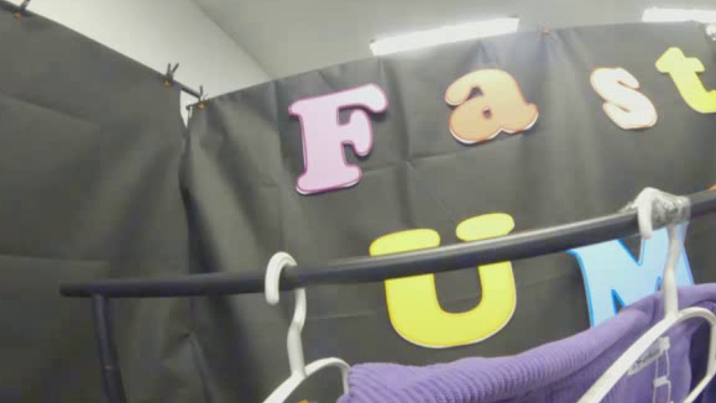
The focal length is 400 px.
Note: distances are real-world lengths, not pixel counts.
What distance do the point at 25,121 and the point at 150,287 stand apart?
790 mm

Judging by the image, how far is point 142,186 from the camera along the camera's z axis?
3.367 ft

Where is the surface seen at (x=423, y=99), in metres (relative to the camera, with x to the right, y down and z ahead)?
(0.189, -0.323, 1.069)

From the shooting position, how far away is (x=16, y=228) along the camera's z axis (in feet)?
2.026

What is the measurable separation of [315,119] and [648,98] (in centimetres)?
97.7

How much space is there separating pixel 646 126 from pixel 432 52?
67.7 centimetres

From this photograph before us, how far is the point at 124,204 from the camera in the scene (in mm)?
942

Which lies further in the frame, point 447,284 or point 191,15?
point 191,15

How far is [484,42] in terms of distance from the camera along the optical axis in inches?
42.16

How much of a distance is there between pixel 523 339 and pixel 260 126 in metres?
1.010

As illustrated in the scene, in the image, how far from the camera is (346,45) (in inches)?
109.12

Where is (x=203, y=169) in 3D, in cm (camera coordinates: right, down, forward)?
(-48.9, -11.3, 118.3)

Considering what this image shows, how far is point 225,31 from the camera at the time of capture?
7.935 ft

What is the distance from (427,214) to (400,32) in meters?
2.182

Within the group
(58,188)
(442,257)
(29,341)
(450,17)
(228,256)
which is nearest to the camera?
(442,257)

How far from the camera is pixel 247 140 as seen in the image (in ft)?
3.960

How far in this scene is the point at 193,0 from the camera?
84.01 inches

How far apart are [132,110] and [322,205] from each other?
685 millimetres

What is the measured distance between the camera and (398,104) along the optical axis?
109.3cm

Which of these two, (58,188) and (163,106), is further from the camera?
(163,106)

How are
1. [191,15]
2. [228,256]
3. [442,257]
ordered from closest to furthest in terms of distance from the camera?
[442,257]
[228,256]
[191,15]

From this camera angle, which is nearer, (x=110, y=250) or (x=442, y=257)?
(x=442, y=257)

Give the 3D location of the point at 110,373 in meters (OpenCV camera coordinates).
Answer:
(-0.236, 0.197, 0.298)
